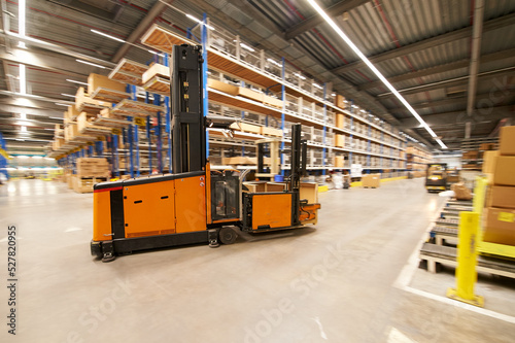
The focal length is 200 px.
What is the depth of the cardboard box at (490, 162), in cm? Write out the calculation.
Opposite edges: (491, 150), (489, 174)
Actual size ≈ 28.2 cm
Apparent size = √((491 − 489)² + (174 − 150)²) = 24 px
Distance from the camera = focal length × actual size / apparent size = 200 × 28.2 / 24 = 235.0 cm
